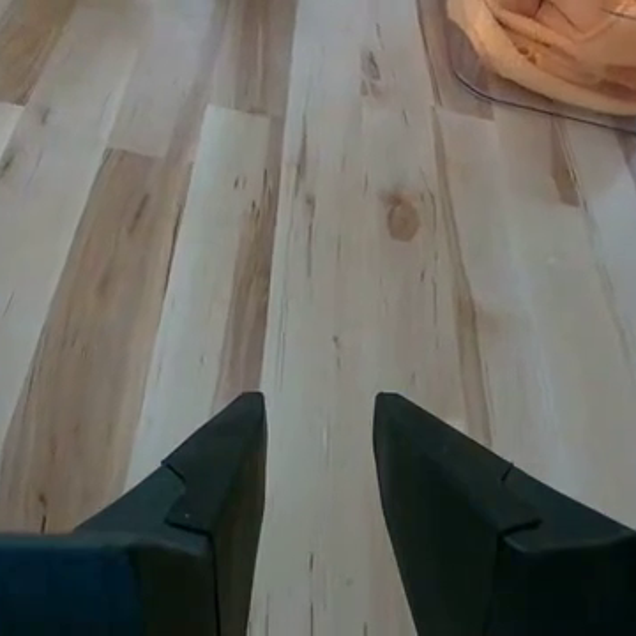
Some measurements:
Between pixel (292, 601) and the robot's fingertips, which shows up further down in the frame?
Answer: Pixel (292, 601).
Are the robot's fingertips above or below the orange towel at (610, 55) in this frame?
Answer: Below.
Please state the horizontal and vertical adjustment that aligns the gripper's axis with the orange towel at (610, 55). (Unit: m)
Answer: Right: 0.192 metres, up: 0.091 metres.
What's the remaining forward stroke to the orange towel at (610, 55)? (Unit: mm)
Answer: 282 millimetres.
